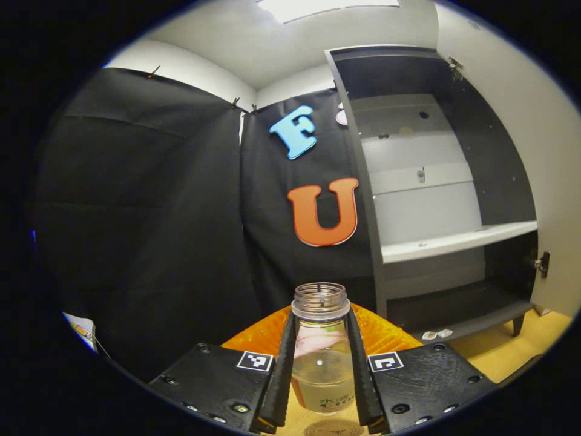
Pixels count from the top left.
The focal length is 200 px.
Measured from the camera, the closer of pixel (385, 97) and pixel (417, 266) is pixel (417, 266).
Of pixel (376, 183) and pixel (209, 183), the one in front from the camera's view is pixel (376, 183).
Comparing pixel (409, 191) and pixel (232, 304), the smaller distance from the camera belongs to pixel (409, 191).
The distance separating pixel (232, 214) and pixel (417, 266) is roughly 75.0 cm.
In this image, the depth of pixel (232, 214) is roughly 84.5 cm.
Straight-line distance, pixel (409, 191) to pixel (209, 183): 76.9 cm.
